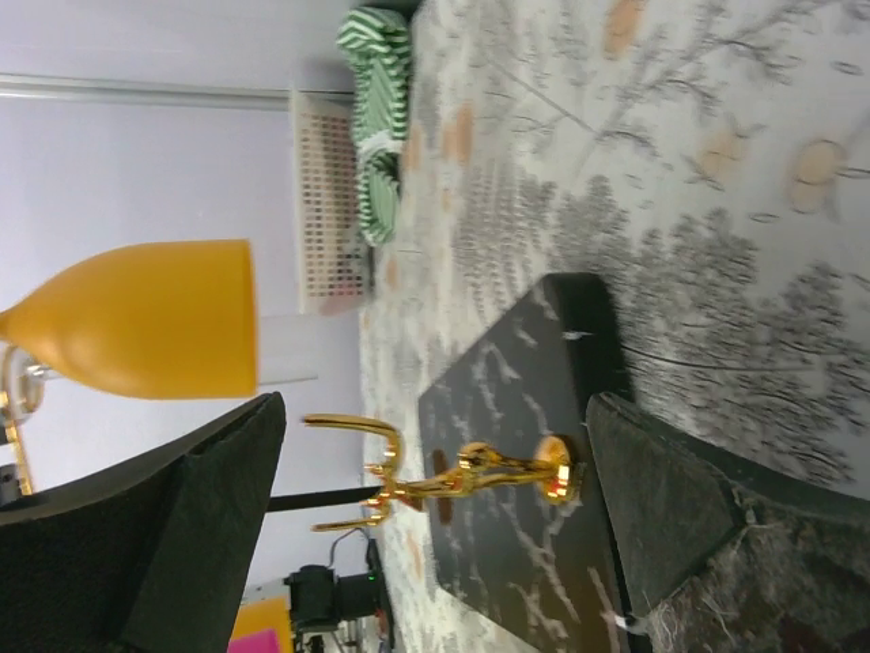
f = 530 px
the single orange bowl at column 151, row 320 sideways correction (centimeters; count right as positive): -13
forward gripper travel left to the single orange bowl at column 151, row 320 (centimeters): 7
